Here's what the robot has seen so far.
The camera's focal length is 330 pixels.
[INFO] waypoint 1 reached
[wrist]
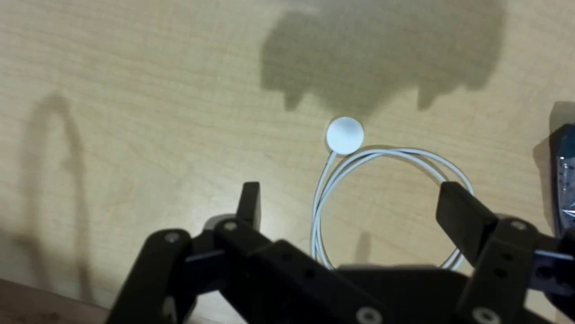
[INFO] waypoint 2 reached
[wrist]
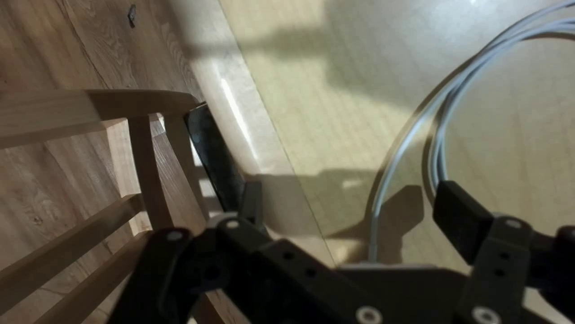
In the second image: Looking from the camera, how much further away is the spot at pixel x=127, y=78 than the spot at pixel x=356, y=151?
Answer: 71.4 centimetres
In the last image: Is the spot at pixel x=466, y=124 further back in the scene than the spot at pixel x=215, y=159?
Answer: No
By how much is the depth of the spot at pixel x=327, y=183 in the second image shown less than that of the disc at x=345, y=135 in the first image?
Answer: 7.6 centimetres
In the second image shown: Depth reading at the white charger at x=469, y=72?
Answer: 16.0 centimetres
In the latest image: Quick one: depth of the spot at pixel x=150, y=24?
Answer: 85.6 centimetres
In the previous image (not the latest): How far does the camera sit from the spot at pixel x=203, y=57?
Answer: 23.5 centimetres
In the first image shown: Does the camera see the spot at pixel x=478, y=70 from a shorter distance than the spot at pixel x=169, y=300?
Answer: No
